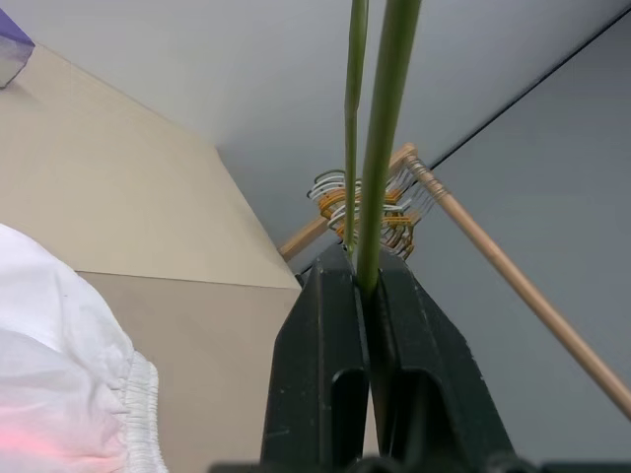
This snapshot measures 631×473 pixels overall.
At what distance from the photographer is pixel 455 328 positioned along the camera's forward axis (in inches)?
2.60

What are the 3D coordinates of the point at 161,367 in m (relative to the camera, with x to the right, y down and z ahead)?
(-0.126, 0.106, 0.316)

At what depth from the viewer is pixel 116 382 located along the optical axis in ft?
0.85

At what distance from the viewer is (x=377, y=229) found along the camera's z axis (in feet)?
0.24

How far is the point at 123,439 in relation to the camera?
236 mm

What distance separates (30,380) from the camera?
0.22 metres

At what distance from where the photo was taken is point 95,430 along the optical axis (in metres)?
0.23

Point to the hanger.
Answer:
[398, 222]

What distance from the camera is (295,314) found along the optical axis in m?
0.07

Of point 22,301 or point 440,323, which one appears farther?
point 22,301

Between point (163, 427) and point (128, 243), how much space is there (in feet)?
0.65

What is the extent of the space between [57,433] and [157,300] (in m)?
0.17

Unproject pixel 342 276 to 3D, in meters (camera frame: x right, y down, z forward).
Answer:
(0.005, 0.007, 0.075)

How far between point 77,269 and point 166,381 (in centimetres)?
11.8

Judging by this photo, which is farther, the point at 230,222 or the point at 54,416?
the point at 230,222

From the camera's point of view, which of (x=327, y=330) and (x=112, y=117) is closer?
(x=327, y=330)

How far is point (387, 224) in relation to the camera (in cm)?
71.5

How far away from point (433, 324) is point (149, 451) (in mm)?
247
